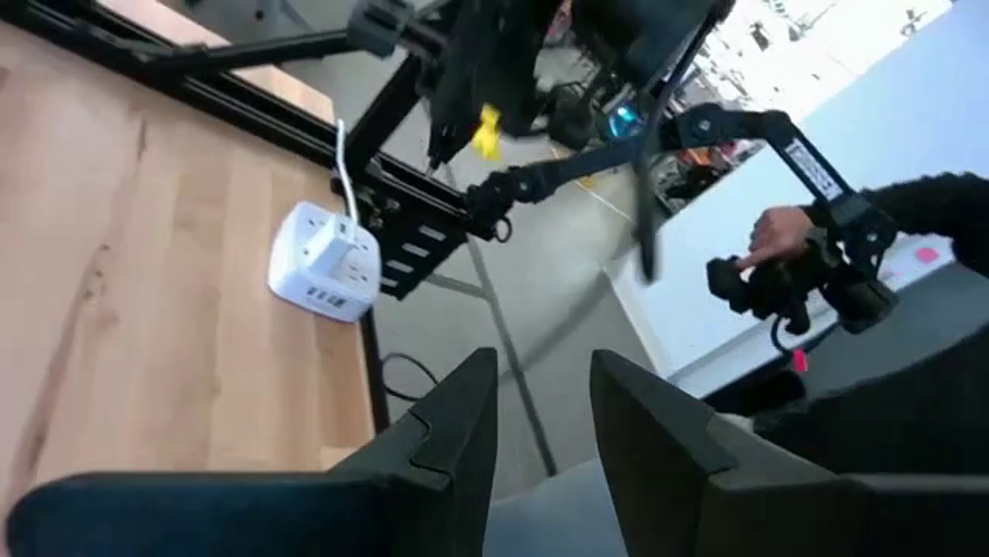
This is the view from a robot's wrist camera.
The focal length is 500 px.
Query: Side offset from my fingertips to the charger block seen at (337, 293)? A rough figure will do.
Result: Looks like 16 centimetres to the left.
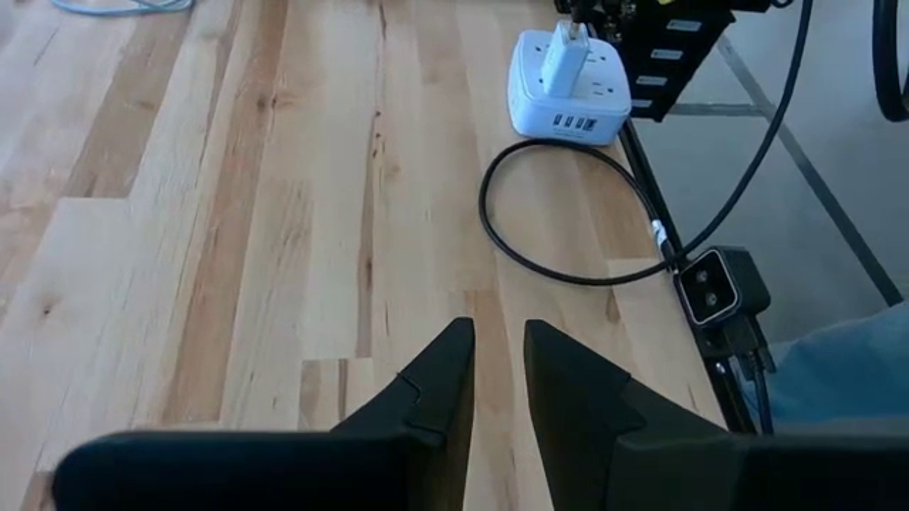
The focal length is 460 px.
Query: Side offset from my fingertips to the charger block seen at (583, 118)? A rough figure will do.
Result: Looks like 10 centimetres to the right.
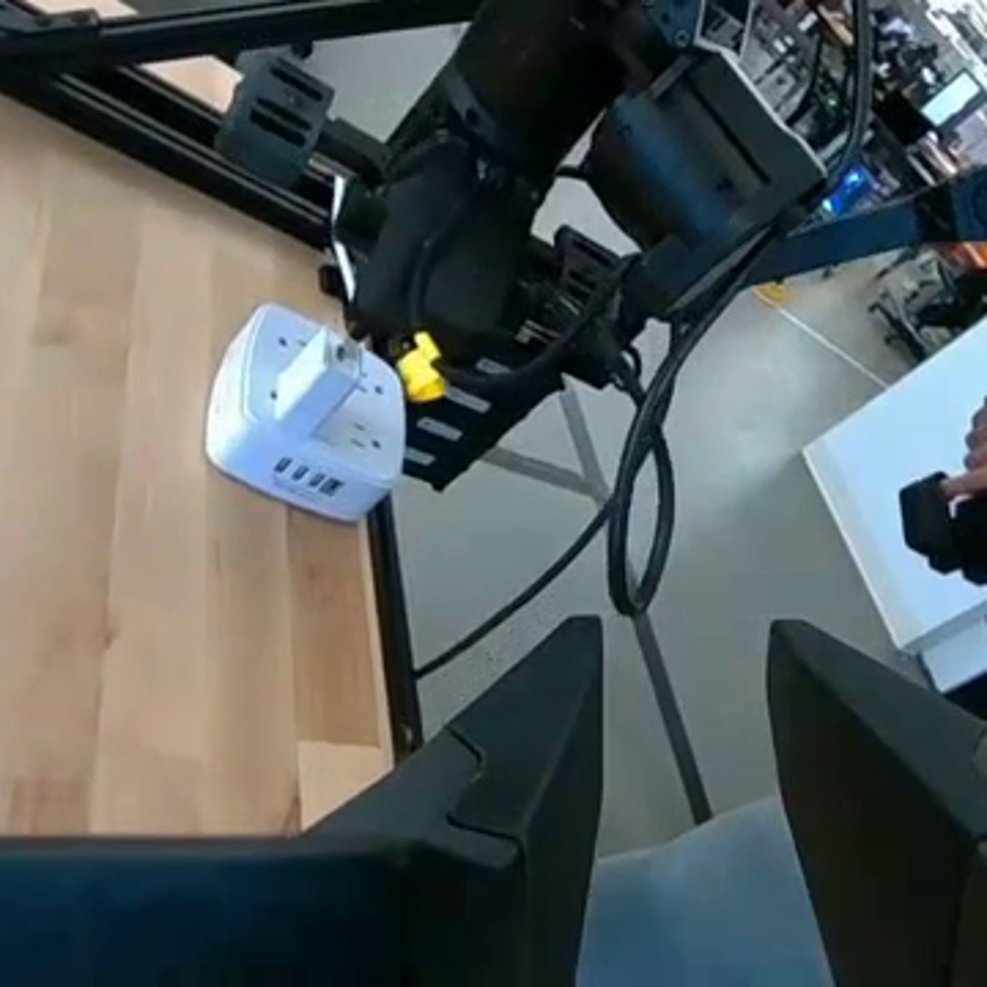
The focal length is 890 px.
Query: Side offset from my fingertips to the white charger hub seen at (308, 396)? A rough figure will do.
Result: Looks like 16 centimetres to the left.
